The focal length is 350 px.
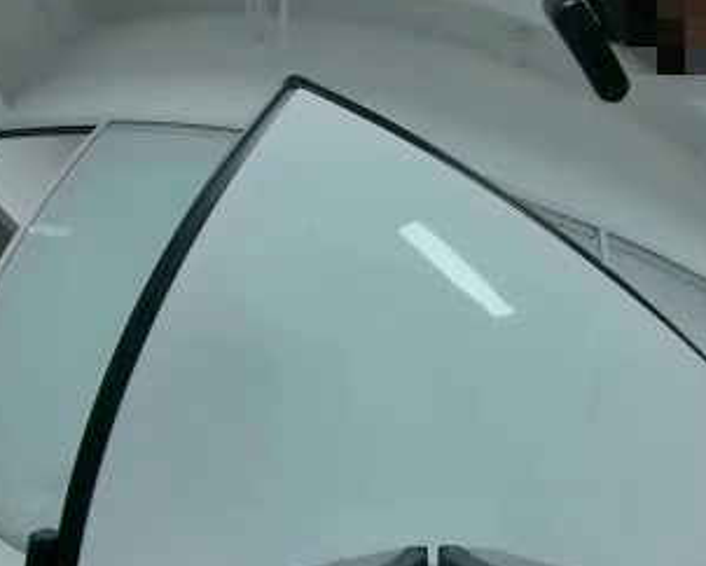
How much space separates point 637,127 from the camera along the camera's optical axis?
164.8 centimetres

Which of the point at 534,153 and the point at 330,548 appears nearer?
the point at 330,548

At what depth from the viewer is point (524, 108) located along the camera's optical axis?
1600 mm

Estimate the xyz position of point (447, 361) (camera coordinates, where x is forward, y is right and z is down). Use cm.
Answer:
(36.9, 10.2, 8.3)

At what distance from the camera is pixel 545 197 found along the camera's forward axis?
1.305 m

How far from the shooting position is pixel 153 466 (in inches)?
9.74

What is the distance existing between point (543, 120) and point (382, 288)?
1.675 m

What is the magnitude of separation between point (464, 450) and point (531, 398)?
128mm

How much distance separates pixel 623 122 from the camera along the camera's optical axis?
64.91 inches

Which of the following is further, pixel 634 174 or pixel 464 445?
pixel 634 174

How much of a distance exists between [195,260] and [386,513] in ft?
0.965

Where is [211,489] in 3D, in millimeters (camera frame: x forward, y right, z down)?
(251, -122, 158)

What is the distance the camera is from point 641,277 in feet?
3.818

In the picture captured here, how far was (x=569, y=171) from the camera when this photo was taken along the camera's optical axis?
1396 mm

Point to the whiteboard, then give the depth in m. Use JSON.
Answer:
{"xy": [386, 422], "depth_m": 0.319}

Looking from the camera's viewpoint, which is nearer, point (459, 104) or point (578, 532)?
point (578, 532)

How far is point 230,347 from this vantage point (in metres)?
0.309

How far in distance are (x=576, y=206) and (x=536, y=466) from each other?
4.242 feet
